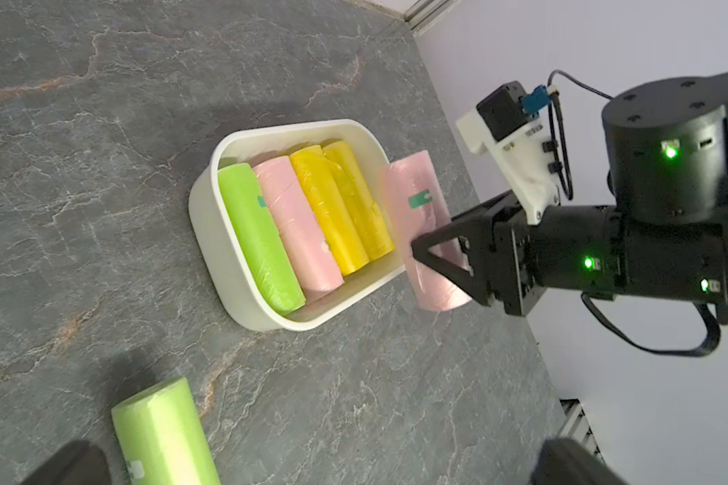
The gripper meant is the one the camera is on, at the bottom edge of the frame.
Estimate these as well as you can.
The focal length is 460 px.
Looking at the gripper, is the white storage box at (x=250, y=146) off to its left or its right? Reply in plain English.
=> Should be left.
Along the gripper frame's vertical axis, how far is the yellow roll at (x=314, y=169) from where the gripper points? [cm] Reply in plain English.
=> Move the gripper 8.3 centimeters down.
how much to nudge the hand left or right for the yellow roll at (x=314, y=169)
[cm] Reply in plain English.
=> Should be 0.3 centimeters right.
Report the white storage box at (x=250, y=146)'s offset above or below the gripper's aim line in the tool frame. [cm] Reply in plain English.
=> Move 4.9 centimeters down.
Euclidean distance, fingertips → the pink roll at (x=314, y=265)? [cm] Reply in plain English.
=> roughly 31.3 centimeters
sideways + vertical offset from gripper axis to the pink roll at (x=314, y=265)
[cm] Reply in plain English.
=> The gripper should go 0.3 centimeters right and 14.1 centimeters down.
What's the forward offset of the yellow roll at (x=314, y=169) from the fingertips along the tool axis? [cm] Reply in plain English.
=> Close to 34.8 centimeters.
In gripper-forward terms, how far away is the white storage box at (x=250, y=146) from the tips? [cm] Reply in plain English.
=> 31.3 centimeters ahead.
